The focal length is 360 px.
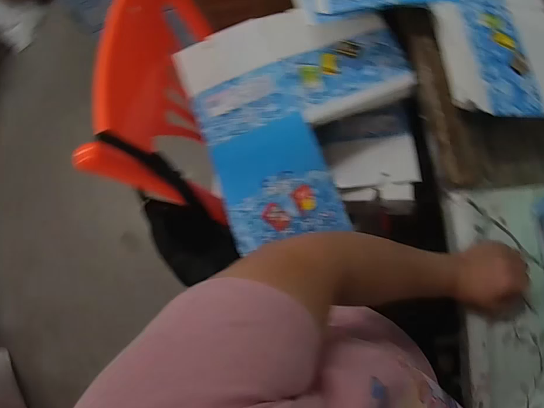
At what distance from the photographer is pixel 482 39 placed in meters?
0.416

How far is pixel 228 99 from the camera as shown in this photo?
542 millimetres

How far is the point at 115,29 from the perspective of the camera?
460 mm

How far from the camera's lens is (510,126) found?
45.3 centimetres

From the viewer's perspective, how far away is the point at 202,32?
671 millimetres

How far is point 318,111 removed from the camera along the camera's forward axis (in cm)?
54.9

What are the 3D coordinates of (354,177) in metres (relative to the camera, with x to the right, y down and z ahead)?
(0.140, -0.045, 0.606)

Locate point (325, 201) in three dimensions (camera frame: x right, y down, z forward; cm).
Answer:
(8.4, -0.3, 56.5)

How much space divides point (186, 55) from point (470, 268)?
529 mm

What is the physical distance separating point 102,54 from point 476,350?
643 mm

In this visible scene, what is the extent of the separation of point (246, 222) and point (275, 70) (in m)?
0.246

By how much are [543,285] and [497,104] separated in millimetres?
258

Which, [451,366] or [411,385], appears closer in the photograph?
[411,385]

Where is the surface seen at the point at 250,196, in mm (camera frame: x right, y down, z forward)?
(-33, -11, 562)

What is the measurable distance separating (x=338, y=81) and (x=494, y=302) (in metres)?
0.401

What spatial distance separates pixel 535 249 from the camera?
0.399m

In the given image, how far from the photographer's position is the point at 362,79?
1.801 feet

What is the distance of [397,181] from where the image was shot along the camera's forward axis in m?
0.588

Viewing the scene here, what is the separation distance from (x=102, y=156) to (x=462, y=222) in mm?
453
